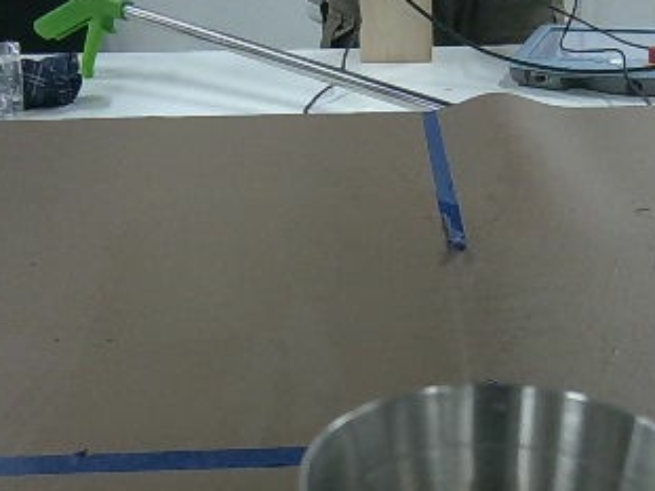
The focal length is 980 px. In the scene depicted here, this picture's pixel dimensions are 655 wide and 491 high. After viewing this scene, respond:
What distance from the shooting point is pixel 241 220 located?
20.09 inches

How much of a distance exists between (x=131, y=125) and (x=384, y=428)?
493mm

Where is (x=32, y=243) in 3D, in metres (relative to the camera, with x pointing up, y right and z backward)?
(0.001, -0.144, -0.497)

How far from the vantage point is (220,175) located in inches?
22.71

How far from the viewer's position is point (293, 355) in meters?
0.379

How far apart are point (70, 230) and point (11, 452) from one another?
7.66 inches

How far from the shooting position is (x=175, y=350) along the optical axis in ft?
1.274

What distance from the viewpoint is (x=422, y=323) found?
1.307 ft

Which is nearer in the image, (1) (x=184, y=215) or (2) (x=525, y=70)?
(1) (x=184, y=215)

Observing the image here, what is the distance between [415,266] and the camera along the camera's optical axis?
1.470 ft

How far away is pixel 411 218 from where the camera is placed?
0.502 meters

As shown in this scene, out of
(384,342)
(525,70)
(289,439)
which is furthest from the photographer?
(525,70)

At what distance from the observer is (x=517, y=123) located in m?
0.639

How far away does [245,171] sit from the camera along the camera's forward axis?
57.9 cm

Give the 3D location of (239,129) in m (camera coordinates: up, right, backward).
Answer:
(0.077, -0.058, -0.660)

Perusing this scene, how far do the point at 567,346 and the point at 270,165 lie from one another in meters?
0.264

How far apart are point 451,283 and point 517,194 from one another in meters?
0.115

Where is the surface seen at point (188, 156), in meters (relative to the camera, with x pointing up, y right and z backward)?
(0.054, -0.084, -0.608)

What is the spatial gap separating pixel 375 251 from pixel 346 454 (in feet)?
0.847

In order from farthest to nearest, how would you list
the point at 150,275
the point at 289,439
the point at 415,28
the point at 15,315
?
1. the point at 415,28
2. the point at 150,275
3. the point at 15,315
4. the point at 289,439

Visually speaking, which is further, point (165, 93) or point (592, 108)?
point (165, 93)

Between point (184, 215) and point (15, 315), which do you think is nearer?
point (15, 315)

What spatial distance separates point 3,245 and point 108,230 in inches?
1.97
